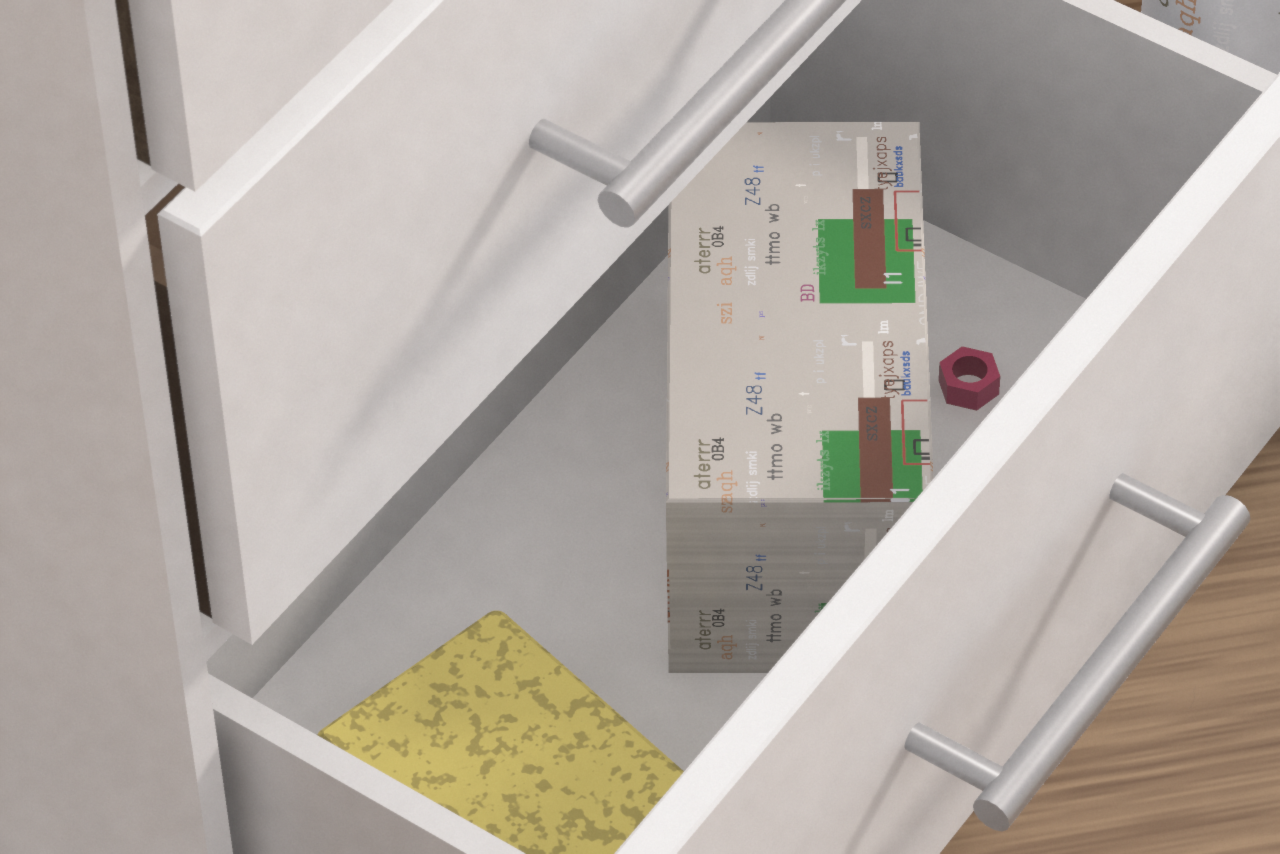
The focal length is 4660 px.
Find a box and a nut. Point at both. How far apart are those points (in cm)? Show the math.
Box: pixel (790, 380), depth ≈ 127.4 cm
Nut: pixel (969, 366), depth ≈ 137.2 cm
Difference across the image ≈ 5.6 cm
Depth difference = 137.2 - 127.4 = 9.8 cm
Total distance = sqrt(difference across the image^2 + depth difference^2) = sqrt(5.6^2 + 9.8^2) = 11.3 cm
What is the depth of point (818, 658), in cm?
112.6
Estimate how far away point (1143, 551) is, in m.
1.301
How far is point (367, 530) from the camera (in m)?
1.316
